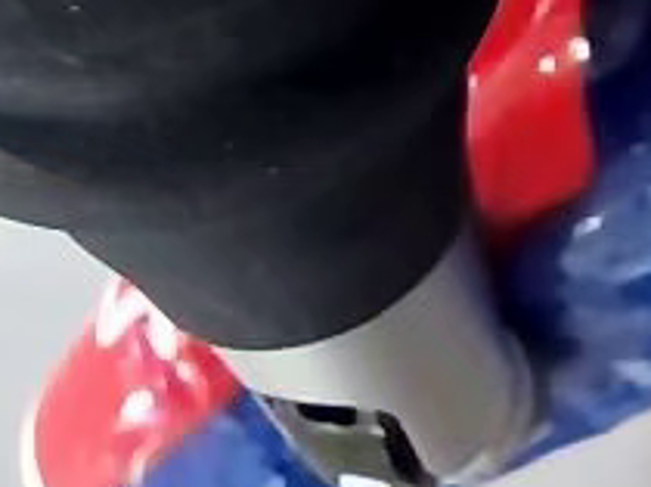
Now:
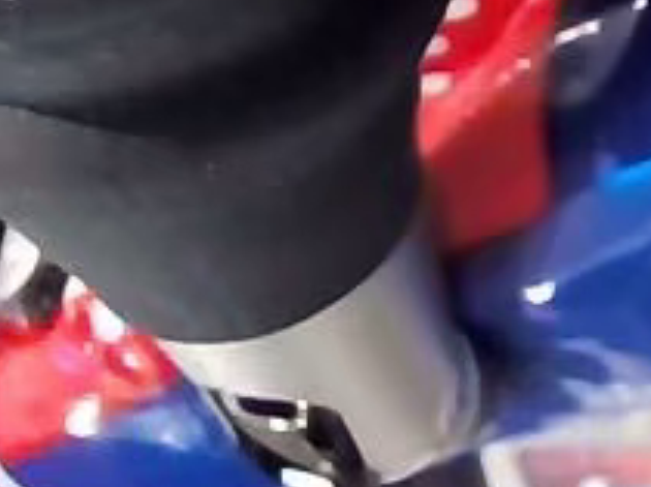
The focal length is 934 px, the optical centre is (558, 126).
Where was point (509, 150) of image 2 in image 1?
moved
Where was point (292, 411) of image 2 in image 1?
on the gripper
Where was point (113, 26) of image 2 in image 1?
on the gripper
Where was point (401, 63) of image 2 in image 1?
on the gripper
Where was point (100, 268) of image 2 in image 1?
on the gripper
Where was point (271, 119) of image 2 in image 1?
on the gripper
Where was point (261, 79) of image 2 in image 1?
on the gripper
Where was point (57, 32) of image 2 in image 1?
on the gripper
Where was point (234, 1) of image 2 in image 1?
on the gripper
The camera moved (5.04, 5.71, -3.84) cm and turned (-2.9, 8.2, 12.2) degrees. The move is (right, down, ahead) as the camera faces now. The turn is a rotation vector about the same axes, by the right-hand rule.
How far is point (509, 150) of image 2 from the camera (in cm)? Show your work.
Same point in image 1: it moved, so can't triangulate
Depth by eye ≈ 11.3 cm
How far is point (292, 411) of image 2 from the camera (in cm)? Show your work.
Same point in image 1: it moves with the camera, so can't triangulate
Depth by eye ≈ 10.8 cm
